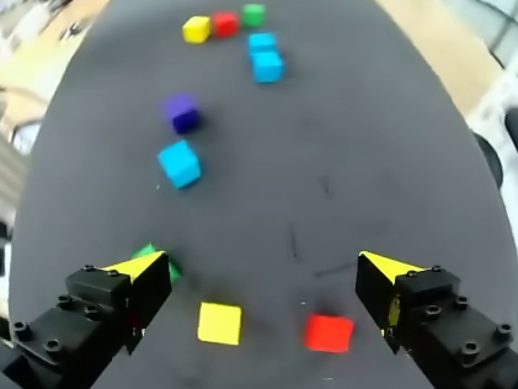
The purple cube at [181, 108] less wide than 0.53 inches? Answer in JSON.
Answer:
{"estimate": false}
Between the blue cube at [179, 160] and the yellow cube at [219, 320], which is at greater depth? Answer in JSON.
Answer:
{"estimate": "blue cube"}
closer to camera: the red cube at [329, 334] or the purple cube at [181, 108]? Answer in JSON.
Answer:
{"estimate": "red cube"}
